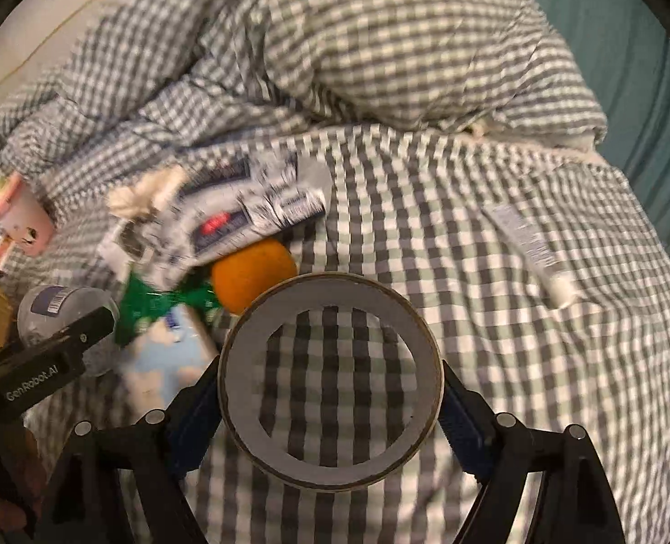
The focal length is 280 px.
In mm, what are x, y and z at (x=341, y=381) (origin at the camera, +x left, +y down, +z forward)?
(-4, 63, 155)

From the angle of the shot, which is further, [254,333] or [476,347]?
[476,347]

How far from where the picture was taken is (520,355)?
0.150 meters

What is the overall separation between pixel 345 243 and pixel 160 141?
29.9 centimetres

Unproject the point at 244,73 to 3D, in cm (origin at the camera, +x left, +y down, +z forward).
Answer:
(10.3, -23.0, 25.2)

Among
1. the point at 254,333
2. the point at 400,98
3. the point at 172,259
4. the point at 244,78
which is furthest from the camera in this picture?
the point at 244,78

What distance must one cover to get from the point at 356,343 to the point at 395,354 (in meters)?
0.025

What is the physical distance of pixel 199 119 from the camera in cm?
27.3

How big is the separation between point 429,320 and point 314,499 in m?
0.127

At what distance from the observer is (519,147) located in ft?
0.875

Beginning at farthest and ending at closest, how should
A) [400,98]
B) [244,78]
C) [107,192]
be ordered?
[107,192]
[244,78]
[400,98]

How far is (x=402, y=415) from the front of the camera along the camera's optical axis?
0.140m

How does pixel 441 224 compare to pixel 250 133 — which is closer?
pixel 441 224

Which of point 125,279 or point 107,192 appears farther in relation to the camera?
point 107,192

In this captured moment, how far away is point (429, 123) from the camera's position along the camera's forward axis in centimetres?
27.7

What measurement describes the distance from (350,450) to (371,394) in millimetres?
35

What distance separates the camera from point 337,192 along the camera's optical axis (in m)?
0.243

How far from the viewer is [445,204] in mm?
202

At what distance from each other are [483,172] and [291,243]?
8.00 inches

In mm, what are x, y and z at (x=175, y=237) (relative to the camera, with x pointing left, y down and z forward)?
(98, -22, 152)

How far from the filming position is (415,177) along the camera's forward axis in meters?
0.222

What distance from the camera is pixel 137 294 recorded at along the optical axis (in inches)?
6.56

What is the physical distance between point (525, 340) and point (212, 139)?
0.384 meters
